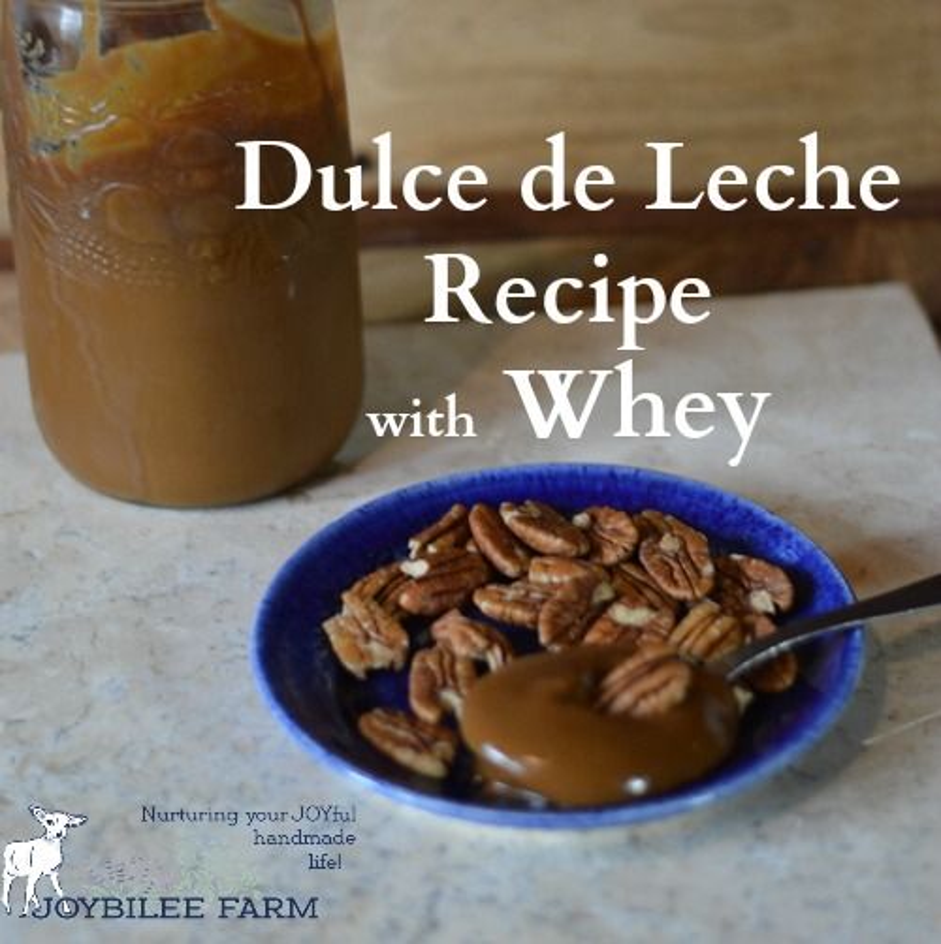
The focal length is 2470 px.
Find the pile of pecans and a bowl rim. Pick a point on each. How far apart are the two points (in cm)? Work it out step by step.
Pile of pecans: at (558, 606), depth ≈ 61.7 cm
Bowl rim: at (588, 813), depth ≈ 54.2 cm
Gap across the image ≈ 4.1 cm
Depth gap = 61.7 - 54.2 = 7.5 cm
Distance = √(gap across the image² + depth gap²) = √(4.1² + 7.5²) = 8.5 cm
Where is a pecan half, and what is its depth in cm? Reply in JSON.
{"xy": [411, 741], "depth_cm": 57.6}
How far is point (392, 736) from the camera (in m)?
0.58
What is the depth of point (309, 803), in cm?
57.7
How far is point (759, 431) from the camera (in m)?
0.72
